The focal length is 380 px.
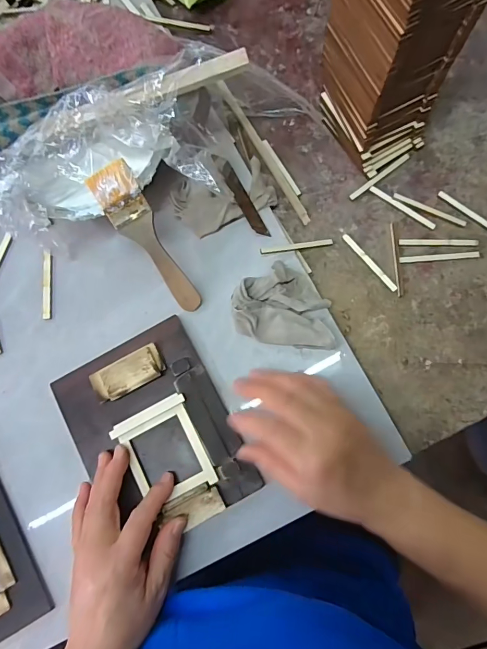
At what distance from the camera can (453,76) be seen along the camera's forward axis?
0.42 m

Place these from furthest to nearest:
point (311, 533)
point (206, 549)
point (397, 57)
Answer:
point (311, 533) > point (206, 549) > point (397, 57)

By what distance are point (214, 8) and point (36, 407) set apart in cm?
51.7

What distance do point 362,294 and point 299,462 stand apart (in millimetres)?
192

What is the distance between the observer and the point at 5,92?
372 millimetres

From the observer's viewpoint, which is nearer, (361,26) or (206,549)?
(361,26)

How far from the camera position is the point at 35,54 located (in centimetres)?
37.1

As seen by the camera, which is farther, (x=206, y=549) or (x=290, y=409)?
(x=206, y=549)

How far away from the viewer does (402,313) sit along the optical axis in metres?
0.38

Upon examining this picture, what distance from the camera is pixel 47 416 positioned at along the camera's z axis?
38.4 cm

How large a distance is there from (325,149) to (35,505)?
0.48 m

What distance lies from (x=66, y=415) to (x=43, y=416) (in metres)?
0.03

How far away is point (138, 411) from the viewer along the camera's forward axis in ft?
1.21

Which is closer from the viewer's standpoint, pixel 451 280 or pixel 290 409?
pixel 290 409

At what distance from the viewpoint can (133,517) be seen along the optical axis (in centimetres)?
32.1

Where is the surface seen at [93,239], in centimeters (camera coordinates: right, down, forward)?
(-16.5, -9.4, 42.2)

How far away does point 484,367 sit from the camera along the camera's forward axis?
360 millimetres

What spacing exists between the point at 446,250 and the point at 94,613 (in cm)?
45.5

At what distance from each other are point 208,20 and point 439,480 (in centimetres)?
112.1

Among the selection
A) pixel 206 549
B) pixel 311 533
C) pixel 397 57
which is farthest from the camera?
pixel 311 533

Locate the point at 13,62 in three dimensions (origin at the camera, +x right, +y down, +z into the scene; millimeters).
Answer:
(-217, -248, 371)

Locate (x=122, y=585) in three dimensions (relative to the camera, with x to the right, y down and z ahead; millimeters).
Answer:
(-95, 205, 294)

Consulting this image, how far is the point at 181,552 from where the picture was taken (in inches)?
14.05
